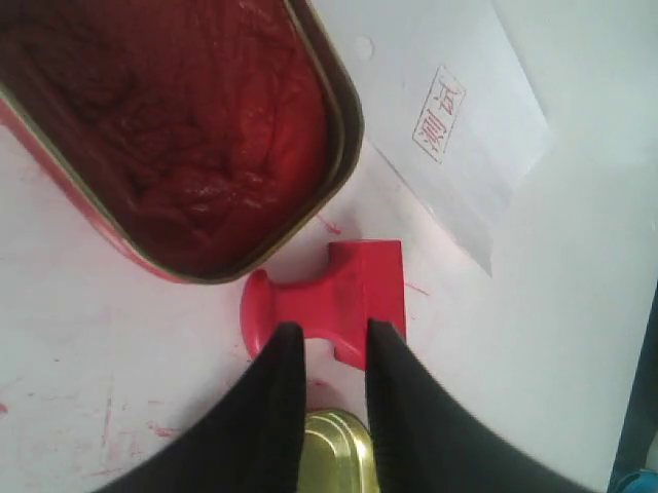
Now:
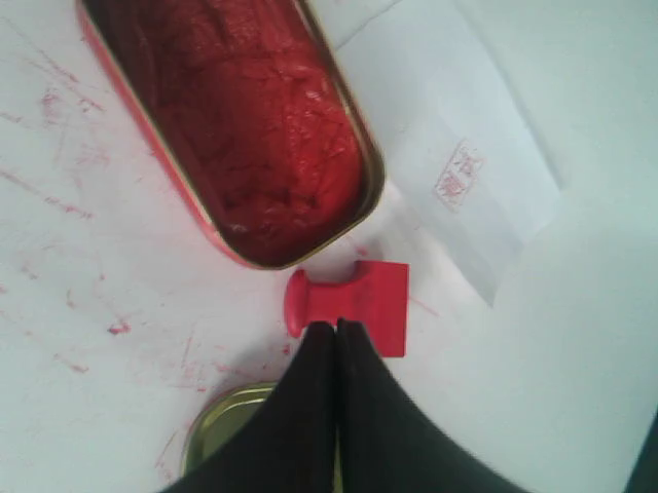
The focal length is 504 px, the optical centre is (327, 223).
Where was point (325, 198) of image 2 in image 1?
[282, 163]
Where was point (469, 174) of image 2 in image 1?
[450, 110]
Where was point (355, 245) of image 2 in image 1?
[325, 223]
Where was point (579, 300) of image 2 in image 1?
[569, 246]
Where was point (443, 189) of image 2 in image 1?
[423, 134]
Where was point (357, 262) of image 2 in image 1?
[330, 245]
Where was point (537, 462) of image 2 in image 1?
[544, 435]
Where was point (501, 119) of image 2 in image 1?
[478, 38]
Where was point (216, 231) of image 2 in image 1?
[123, 238]
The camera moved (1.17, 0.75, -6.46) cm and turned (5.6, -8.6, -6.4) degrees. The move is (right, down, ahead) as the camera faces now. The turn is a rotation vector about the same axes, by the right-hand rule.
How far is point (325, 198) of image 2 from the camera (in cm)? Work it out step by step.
In image 1: (282, 163)
Lens distortion: small
Corrected for the turn = (282, 163) rotated by (-5.6, 8.6, 6.4) degrees = (362, 212)
Shift in x = 362 - 325 = 37 px
Pixels from centre = 362 - 327 = 35 px
Depth = (focal length * move right - pixels from centre * move ahead) / shift = (504 * 1.17 - 35 * (-6.46)) / 37 = (589.68 - (-226.1)) / 37 = 815.78 / 37 = 22.0 cm
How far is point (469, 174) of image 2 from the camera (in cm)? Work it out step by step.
In image 1: (450, 110)
Lens distortion: small
Corrected for the turn = (450, 110) rotated by (-5.6, 8.6, 6.4) degrees = (541, 175)
Shift in x = 541 - 469 = 72 px
Pixels from centre = 541 - 327 = 214 px
Depth = (focal length * move right - pixels from centre * move ahead) / shift = (504 * 1.17 - 214 * (-6.46)) / 72 = (589.68 - (-1382.44)) / 72 = 1972.12 / 72 = 27.4 cm
